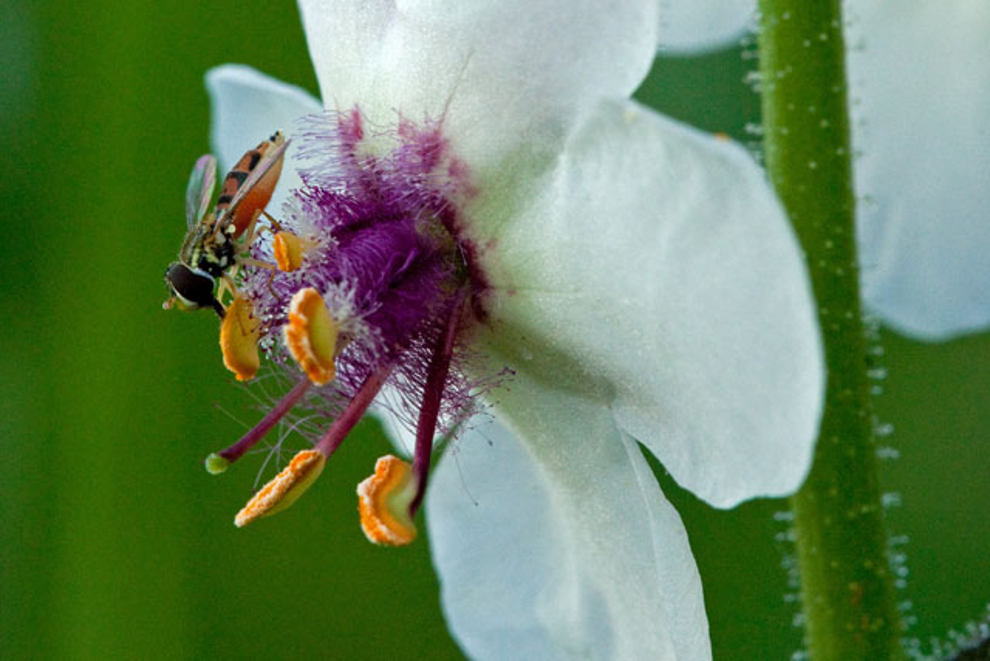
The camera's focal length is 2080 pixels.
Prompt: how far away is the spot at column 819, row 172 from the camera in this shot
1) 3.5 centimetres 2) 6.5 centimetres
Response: 2)

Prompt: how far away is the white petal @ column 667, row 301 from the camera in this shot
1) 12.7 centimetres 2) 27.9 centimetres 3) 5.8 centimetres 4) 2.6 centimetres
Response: 3)

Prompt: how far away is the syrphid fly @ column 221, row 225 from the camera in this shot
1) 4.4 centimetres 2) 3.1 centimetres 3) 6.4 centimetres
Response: 3)

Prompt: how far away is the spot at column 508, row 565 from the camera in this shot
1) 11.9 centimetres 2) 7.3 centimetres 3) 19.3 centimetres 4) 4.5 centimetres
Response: 2)

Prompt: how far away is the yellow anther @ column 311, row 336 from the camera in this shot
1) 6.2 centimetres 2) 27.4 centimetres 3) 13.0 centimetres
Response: 1)

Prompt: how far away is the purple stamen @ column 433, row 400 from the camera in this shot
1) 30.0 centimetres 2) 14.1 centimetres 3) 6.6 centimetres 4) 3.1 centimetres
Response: 3)

